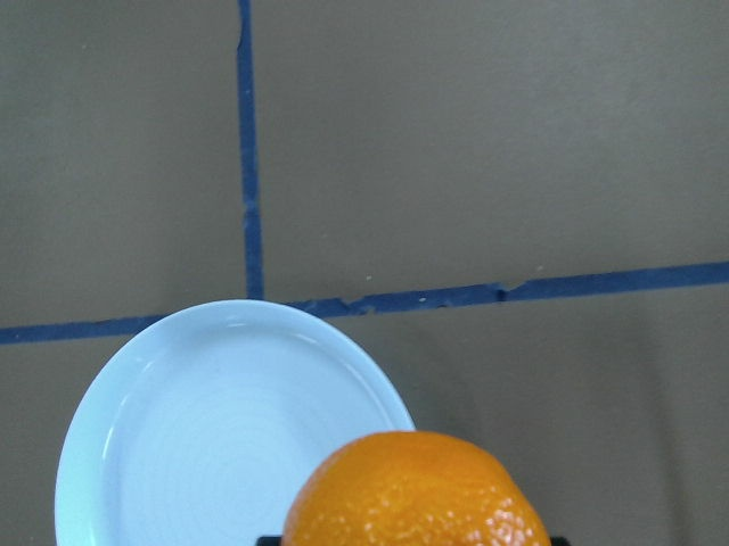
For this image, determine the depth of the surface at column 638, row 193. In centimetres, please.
Looks like 24.8 cm.
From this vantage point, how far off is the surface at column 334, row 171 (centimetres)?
Roughly 28.2 cm from the viewpoint.
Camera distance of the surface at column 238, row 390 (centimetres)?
Around 26.4 cm.
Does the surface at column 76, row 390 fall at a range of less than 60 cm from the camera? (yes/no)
Yes.
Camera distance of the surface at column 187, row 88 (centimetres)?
Maybe 31.1 cm.
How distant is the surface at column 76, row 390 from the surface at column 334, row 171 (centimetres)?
I'd say 18.6 cm.
